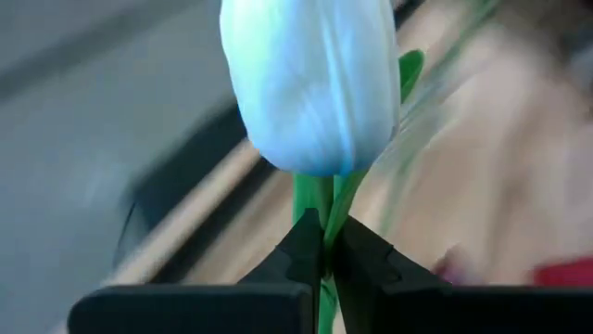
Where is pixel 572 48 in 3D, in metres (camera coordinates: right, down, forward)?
(0.534, -0.236, 0.580)

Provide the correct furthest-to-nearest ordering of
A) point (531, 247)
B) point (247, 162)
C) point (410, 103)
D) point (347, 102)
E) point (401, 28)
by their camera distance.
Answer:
point (401, 28)
point (410, 103)
point (531, 247)
point (247, 162)
point (347, 102)

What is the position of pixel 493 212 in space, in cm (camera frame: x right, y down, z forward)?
(23.4, 5.2, 35.8)

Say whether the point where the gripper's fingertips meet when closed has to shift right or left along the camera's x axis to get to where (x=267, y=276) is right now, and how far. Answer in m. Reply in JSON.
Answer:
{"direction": "left", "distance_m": 0.017}

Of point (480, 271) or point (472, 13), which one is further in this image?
point (472, 13)

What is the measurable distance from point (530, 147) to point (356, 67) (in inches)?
19.16

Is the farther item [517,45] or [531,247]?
[517,45]

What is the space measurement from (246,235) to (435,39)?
459 millimetres

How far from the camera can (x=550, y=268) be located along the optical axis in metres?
0.316

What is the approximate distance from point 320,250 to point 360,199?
9.97 inches

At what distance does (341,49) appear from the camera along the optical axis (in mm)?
70

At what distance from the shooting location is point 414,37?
19.45 inches

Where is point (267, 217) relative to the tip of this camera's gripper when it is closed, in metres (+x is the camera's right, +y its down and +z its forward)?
(-0.040, 0.027, 0.177)

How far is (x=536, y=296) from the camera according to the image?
3.4cm

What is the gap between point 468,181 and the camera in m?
0.373

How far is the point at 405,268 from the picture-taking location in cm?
6.4

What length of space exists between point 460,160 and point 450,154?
0.049 feet

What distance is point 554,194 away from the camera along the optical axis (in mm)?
400

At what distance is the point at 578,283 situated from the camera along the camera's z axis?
0.283 m

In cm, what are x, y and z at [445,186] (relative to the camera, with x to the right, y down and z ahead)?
(17.6, 2.0, 35.9)

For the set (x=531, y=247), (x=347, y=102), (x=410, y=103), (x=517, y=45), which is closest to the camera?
(x=347, y=102)

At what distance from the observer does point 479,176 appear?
1.249ft

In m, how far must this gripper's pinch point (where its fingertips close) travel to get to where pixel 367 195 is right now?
0.226

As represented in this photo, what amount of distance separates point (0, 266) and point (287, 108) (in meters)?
0.336

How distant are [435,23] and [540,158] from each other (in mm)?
284

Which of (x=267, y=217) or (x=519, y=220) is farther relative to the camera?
(x=519, y=220)

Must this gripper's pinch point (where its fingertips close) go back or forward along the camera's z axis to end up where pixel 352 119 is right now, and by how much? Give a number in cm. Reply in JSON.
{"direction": "back", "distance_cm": 3.4}
